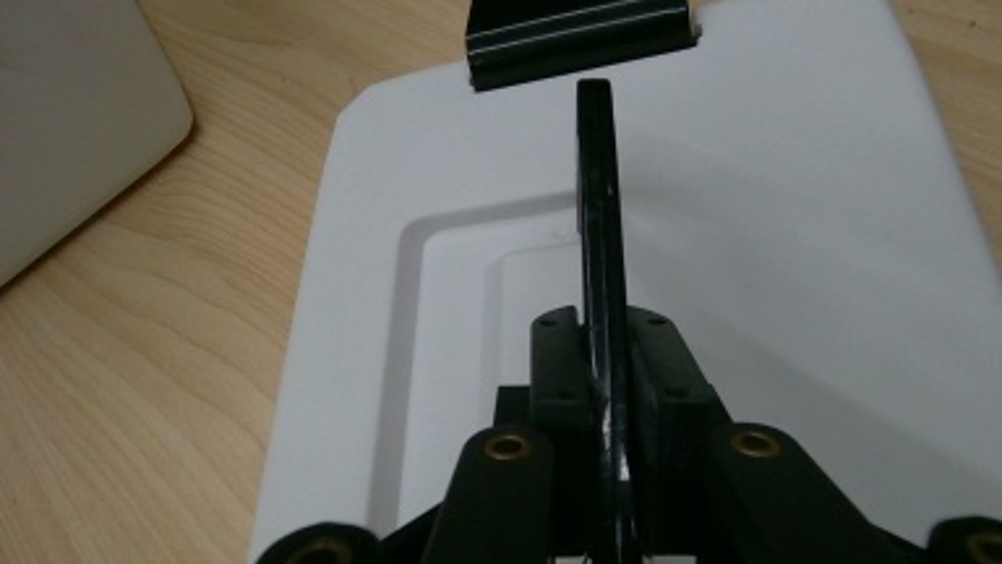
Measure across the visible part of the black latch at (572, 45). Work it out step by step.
Actual span: about 6.8 cm
Endpoints: (465, 45), (695, 45)
Span in the image = 695 - 465 = 230 px
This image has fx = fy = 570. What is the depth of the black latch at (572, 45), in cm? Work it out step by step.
Distance = focal length * actual span / span in the image = 570 * 6.8 / 230 = 16.9 cm
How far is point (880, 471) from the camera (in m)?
0.12
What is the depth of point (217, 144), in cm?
24.2
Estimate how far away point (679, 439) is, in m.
0.07
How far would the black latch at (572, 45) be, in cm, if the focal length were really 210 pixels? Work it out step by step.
Distance = focal length * actual span / span in the image = 210 * 6.8 / 230 = 6.2 cm
